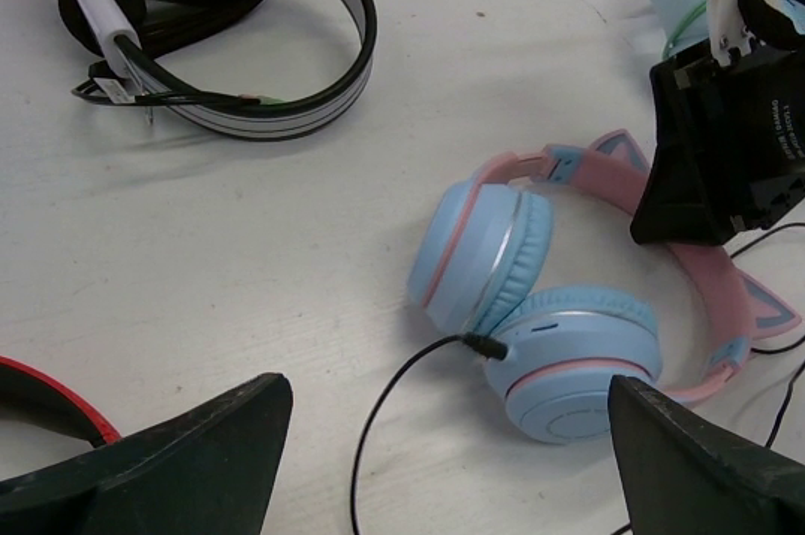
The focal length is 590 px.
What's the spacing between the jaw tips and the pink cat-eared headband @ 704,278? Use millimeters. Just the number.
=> 273
